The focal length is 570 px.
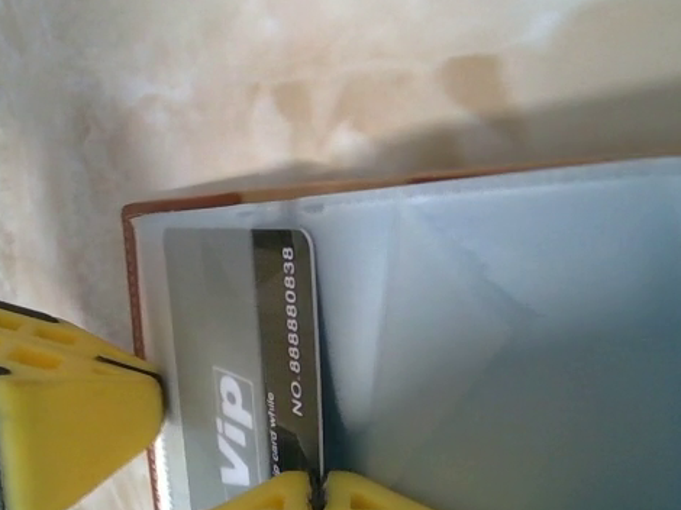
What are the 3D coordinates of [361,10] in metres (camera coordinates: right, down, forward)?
(0.003, -0.036, 0.088)

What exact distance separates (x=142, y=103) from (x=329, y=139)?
6.6cm

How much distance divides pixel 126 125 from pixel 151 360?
0.201 ft

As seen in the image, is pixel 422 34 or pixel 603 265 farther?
pixel 422 34

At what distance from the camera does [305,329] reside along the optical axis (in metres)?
0.088

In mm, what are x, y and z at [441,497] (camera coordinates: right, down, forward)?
(13, 32, 74)

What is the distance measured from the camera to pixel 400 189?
0.247 ft

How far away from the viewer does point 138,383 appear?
0.417ft

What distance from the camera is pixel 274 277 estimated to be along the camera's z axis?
0.306 feet

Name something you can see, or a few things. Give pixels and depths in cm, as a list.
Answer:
- grey credit card [278, 355]: 9.4 cm

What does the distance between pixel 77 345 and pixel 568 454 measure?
4.47 inches

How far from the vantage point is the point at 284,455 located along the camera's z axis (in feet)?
0.313

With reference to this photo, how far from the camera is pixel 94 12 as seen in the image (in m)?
0.151

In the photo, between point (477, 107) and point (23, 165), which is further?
point (23, 165)

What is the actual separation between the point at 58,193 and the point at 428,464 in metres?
0.166

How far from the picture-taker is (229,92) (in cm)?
11.4

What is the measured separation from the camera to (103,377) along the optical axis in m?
0.120
